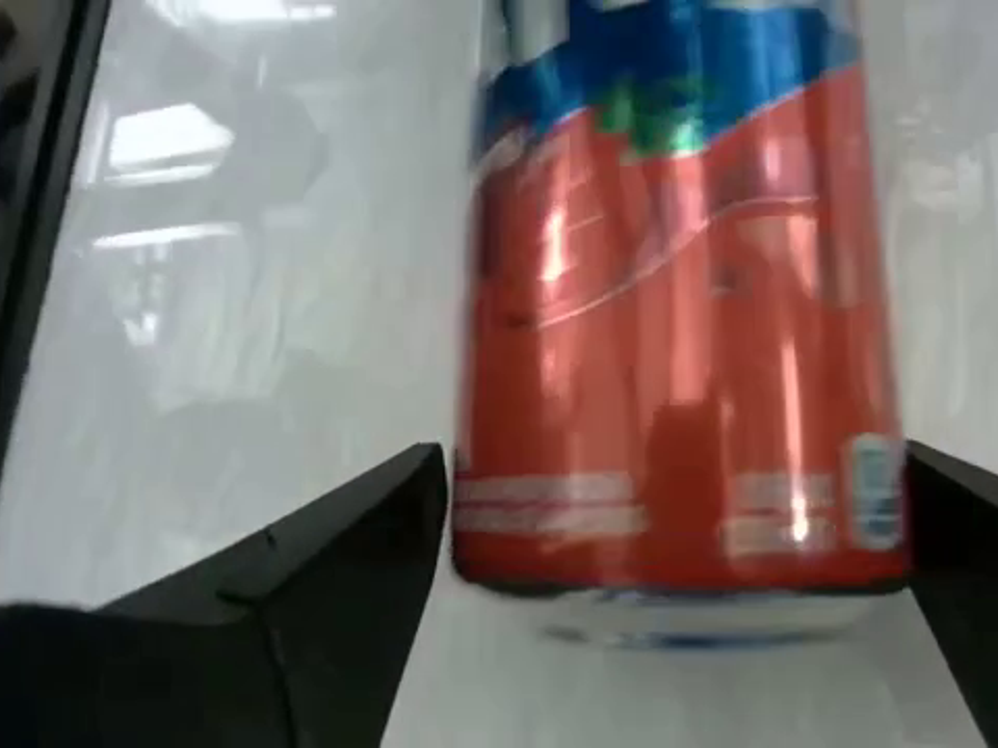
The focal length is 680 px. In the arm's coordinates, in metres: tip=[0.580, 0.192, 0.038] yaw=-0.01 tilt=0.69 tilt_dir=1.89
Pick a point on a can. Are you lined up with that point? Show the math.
Can: at (678, 312)
Going straight down, the gripper lands at: (668, 488)
Offset right in the picture ≈ 0.008 m
Offset up in the picture ≈ 0.016 m
Picture right, in the arm's axes = (cos(yaw), sin(yaw)) = (cos(-0.01), sin(-0.01)) = (1.000, -0.010)
Picture up, in the arm's axes = (-sin(yaw), cos(yaw)) = (0.010, 1.000)
Move = offset right × picture right + offset up × picture up = 0.008 × (1.000, -0.010) + 0.016 × (0.010, 1.000) = (0.008, 0.016) m
New position = tip + move = (0.580, 0.192) + (0.008, 0.016) = (0.588, 0.208) m
Length of the move = √(0.008² + 0.016²) = 0.018 m
Lined up (within 0.02 m)? 0.018 < 0.02, so yes
